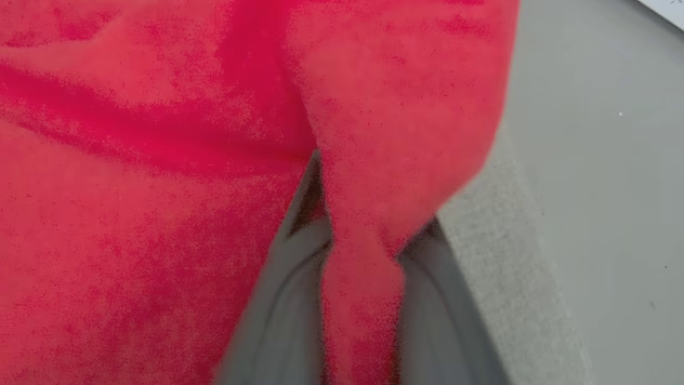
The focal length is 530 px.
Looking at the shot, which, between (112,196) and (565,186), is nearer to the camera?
(112,196)

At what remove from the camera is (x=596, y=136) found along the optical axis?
769 millimetres

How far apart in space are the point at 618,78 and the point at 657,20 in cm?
15.4

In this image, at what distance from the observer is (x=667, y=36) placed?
84.3 cm

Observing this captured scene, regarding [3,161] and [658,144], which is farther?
[658,144]

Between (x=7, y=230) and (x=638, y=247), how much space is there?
80.2 cm

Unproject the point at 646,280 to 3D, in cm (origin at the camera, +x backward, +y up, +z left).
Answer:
(-74.8, -12.2, -42.6)

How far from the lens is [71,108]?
14.1 cm

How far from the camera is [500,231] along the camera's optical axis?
0.197 meters

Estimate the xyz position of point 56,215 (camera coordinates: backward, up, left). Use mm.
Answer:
(-139, -6, 73)

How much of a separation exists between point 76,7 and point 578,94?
2.494 feet

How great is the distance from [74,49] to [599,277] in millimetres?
728

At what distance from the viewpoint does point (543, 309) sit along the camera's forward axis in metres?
0.195

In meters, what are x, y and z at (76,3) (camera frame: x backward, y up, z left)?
(-0.155, 0.057, 0.080)

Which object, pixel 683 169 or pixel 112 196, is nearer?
pixel 112 196

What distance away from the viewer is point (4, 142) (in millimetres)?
140

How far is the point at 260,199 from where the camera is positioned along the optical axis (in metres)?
0.148

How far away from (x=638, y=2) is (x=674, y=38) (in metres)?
0.089

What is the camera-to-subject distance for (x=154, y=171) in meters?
0.146

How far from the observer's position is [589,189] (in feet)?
2.461

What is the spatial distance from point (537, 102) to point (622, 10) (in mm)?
256
